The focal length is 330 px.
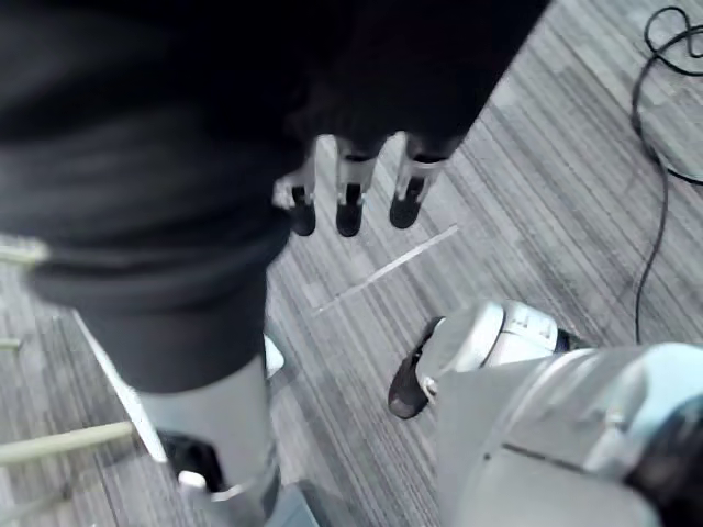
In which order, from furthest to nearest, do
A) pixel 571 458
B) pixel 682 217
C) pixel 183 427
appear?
pixel 682 217, pixel 571 458, pixel 183 427

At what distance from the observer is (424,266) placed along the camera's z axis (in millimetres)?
610

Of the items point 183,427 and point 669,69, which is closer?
point 183,427

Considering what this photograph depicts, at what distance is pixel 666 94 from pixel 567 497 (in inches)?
29.34

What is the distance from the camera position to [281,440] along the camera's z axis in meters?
0.642

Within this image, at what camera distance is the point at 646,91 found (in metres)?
0.546

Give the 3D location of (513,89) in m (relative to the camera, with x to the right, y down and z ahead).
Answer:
(0.308, -0.335, 0.599)

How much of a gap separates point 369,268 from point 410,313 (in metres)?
0.113

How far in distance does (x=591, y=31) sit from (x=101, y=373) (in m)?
1.217

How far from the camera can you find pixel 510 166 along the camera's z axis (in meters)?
0.590

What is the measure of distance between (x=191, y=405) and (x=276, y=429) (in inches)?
25.81

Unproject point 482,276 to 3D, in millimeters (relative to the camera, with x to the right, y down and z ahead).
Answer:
(246, 1, 583)

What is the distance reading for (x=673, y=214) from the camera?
521 mm

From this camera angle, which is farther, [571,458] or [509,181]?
[509,181]

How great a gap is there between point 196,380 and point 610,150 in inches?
28.41

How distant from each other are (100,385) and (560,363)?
95.5cm

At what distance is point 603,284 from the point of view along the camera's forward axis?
534 millimetres

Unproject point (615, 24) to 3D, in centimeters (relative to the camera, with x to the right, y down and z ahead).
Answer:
(47.3, -43.4, 56.2)

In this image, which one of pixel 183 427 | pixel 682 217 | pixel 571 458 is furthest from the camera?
pixel 682 217

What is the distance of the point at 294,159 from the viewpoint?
0.193 ft

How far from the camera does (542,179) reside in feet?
1.890

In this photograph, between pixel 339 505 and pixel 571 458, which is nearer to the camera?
pixel 571 458

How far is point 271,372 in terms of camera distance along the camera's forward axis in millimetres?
661
